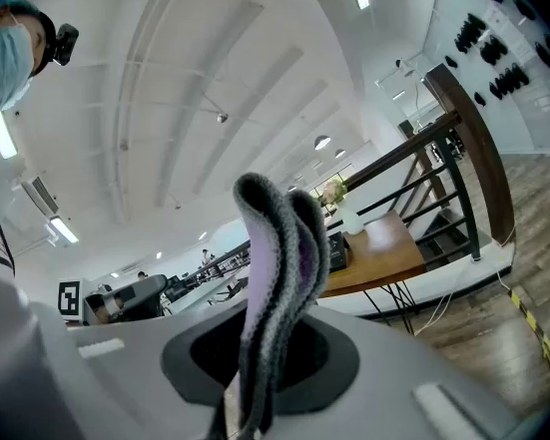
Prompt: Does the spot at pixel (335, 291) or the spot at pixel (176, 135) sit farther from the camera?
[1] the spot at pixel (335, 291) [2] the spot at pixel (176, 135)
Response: [2] the spot at pixel (176, 135)

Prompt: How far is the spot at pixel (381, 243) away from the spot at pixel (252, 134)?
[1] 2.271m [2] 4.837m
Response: [2] 4.837m

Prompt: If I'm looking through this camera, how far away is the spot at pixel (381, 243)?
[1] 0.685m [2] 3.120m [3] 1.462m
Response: [1] 0.685m

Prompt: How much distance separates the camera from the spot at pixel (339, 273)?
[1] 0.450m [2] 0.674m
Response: [2] 0.674m

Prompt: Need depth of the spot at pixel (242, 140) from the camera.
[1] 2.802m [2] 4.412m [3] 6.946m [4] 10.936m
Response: [2] 4.412m

